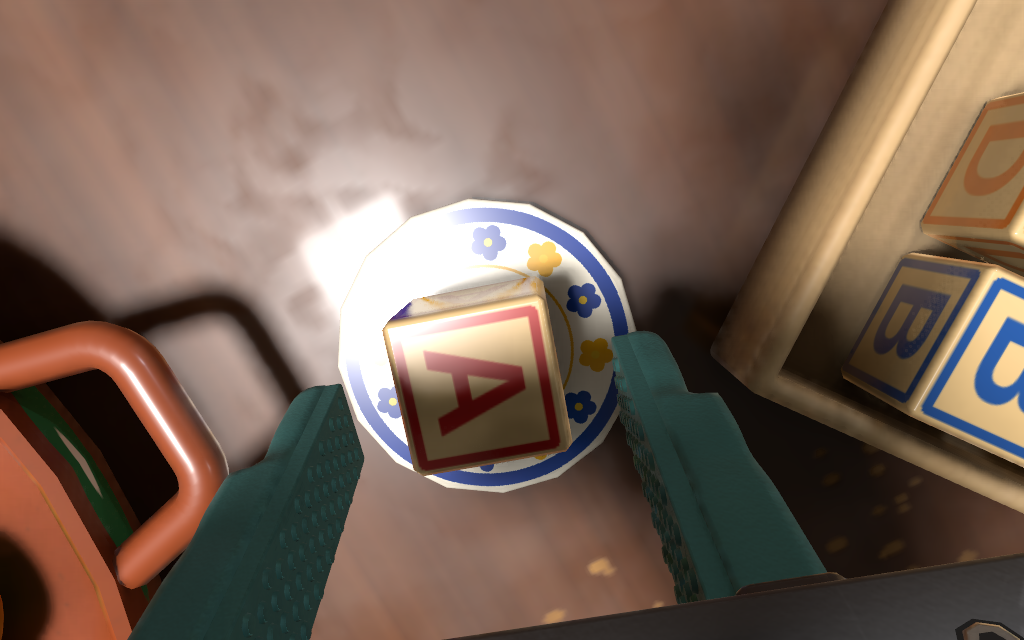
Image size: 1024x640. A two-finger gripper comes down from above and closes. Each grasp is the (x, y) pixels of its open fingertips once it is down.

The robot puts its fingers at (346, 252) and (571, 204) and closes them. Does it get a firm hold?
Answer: No

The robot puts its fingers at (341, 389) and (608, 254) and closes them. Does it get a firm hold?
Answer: Yes

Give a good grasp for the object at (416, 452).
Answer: [[376, 379], [595, 338]]

